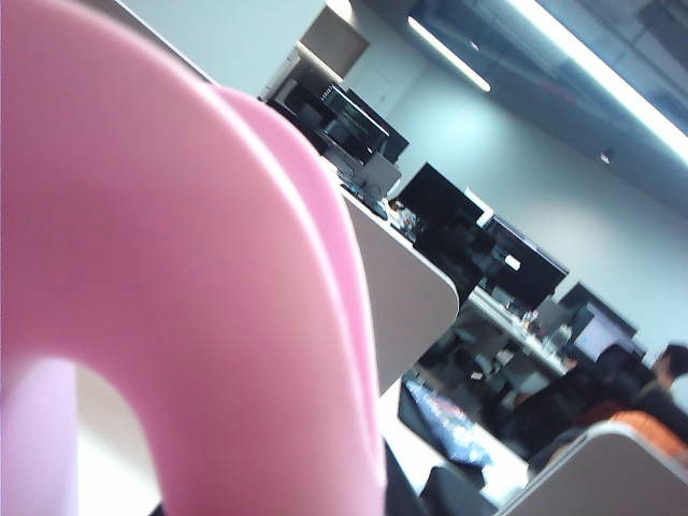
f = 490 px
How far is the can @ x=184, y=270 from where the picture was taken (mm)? 70 millimetres from the camera.
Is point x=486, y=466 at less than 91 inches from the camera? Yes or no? yes
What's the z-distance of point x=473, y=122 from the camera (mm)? It's 5307 millimetres away.
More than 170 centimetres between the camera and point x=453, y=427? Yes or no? no
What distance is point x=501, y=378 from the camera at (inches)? About 119.3 inches.
